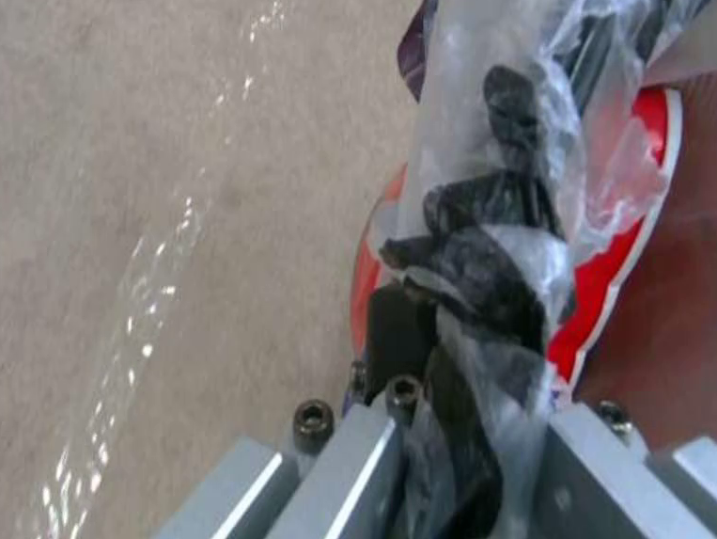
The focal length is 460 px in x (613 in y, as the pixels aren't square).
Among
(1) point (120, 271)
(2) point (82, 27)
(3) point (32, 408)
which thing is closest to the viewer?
(3) point (32, 408)

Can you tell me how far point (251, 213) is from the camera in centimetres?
45.1

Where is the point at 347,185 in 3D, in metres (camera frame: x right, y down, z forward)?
(-0.011, -0.066, 0.486)

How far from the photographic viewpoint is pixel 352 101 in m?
0.511

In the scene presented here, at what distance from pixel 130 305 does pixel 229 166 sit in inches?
5.18

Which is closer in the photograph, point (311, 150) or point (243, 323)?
point (243, 323)

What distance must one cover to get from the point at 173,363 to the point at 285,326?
0.323ft

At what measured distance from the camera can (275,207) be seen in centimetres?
45.9

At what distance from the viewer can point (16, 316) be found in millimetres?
380

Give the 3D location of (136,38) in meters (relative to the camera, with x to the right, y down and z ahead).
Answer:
(-0.215, -0.169, 0.459)

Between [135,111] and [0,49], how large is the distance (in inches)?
4.54

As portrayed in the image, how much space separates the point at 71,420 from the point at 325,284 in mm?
226

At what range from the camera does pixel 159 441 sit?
388 mm

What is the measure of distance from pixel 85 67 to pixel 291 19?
204mm

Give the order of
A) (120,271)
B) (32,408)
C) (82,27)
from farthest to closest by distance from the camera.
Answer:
(82,27), (120,271), (32,408)

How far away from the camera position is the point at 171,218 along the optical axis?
0.430 m

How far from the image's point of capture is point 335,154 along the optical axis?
1.607ft

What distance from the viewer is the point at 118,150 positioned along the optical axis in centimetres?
43.0

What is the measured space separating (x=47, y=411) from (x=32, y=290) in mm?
76

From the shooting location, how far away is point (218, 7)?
0.490 m

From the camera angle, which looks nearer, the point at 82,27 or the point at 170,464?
the point at 170,464

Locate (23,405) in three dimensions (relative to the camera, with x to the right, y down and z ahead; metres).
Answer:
(-0.260, 0.079, 0.368)
